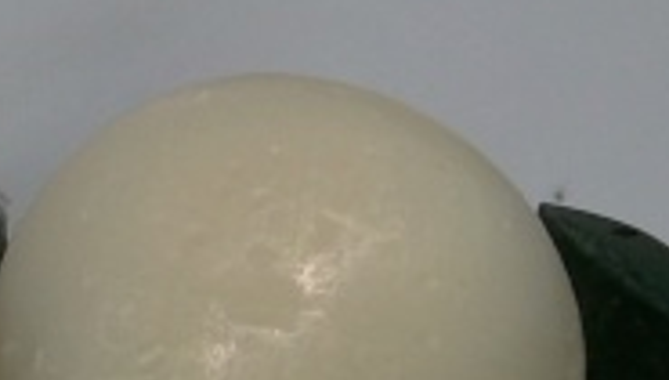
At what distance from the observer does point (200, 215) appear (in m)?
0.077

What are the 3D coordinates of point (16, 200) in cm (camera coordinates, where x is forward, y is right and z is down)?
(17.7, -7.6, 0.3)

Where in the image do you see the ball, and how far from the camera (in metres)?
[283, 363], 0.072 metres

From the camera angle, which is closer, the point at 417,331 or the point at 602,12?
the point at 417,331

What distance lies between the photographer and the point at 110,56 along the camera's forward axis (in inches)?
7.89

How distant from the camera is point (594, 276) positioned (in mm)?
90

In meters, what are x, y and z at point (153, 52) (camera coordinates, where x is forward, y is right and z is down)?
(0.203, -0.048, -0.036)

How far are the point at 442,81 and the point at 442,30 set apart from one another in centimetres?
1.7

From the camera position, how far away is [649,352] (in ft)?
0.270

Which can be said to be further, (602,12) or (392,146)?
(602,12)

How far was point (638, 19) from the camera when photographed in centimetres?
22.8

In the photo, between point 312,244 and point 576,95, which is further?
point 576,95

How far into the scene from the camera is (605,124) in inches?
8.24

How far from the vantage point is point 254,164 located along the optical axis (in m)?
0.080

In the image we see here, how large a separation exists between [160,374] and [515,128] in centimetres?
15.1

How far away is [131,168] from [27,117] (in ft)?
0.401

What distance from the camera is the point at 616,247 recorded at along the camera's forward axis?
9.1cm

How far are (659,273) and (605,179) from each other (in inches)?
4.69
